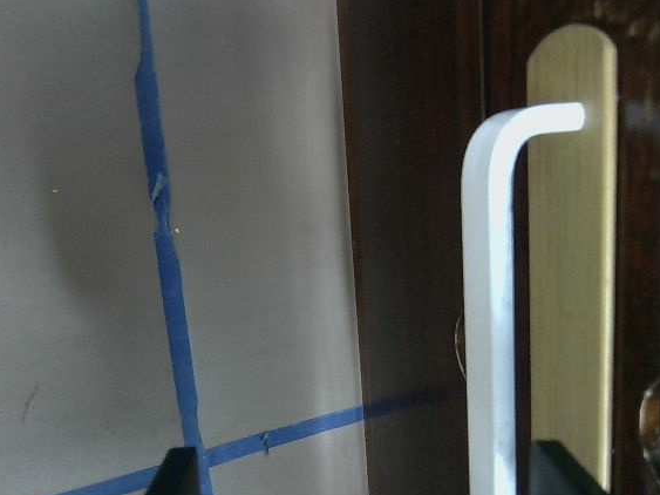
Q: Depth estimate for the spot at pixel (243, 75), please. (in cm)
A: 27.0 cm
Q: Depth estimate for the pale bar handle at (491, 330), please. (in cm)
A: 14.9 cm
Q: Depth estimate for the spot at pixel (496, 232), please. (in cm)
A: 14.5 cm
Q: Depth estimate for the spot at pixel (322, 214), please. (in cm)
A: 29.6 cm
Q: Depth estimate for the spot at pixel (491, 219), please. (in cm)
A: 14.4 cm
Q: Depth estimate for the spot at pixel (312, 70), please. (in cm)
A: 28.5 cm
